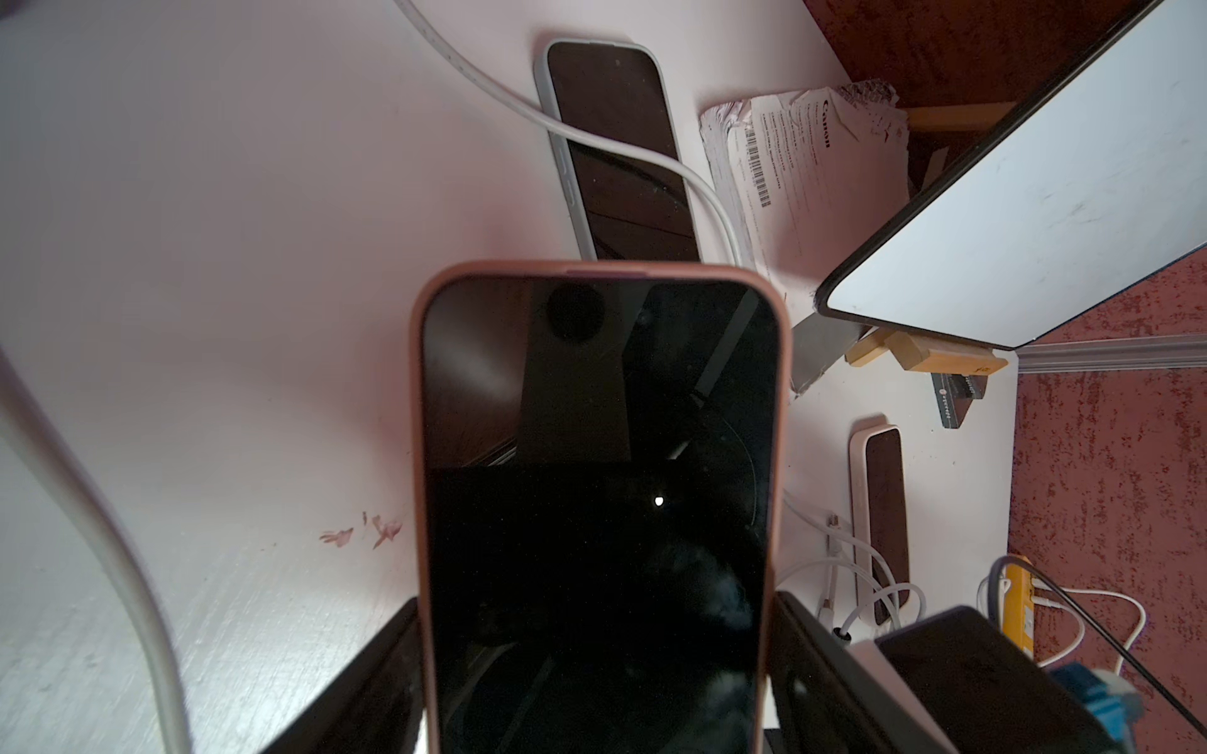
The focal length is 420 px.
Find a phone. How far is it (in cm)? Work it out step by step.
Position in the image: (601, 388)
Edges: (416, 508), (776, 508)
Apparent size = 776 - 416 = 360 px
Physical size ~ 6.9 cm
Distance = focal length * physical size / apparent size = 420 * 6.9 / 360 = 8.1 cm
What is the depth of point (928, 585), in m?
0.43
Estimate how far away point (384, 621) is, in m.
0.15
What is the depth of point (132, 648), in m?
0.11
